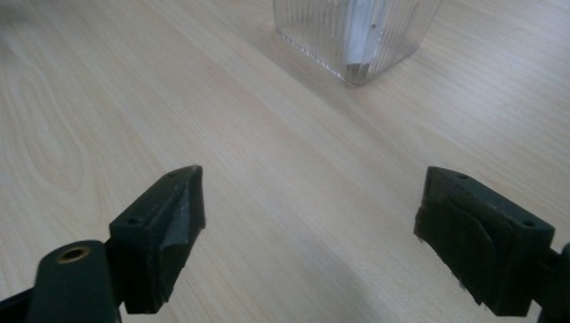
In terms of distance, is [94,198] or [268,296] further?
[94,198]

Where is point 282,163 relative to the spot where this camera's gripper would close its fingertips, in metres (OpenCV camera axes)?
(-0.010, -0.005, 0.070)

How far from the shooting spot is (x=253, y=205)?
168 millimetres

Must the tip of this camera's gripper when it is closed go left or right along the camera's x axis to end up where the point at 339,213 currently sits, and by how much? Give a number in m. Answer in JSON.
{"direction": "right", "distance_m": 0.022}

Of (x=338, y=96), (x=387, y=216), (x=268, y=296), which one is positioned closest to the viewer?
(x=268, y=296)

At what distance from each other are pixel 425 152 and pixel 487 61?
0.372 ft

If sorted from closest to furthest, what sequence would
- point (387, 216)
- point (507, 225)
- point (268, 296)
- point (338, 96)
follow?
point (507, 225), point (268, 296), point (387, 216), point (338, 96)

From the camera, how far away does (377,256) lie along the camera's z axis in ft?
0.497

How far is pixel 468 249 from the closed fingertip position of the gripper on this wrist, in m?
0.056

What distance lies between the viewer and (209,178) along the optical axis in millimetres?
177

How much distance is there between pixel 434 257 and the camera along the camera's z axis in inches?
5.94

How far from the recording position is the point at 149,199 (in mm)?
74

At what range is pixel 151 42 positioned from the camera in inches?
9.78

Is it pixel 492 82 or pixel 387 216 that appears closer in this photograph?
pixel 387 216

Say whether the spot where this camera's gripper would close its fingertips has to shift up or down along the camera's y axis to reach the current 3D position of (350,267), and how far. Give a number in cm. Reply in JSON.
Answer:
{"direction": "down", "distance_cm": 4.7}

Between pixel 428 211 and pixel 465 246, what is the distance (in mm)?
17

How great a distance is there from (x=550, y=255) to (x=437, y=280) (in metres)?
0.091

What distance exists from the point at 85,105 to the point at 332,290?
8.22 inches

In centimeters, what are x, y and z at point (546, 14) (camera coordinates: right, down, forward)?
(23.8, -13.4, 26.5)

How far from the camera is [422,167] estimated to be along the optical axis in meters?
0.180

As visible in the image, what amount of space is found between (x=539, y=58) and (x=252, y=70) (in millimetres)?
231

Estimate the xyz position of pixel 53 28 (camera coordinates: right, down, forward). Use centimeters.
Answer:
(-20.8, -11.9, 26.1)

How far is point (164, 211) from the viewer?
7.1 centimetres

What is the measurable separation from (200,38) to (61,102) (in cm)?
11.8

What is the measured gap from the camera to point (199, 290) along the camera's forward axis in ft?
0.471

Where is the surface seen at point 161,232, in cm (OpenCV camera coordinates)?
(-2.9, 1.7, 6.9)

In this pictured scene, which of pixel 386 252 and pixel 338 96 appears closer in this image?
pixel 386 252
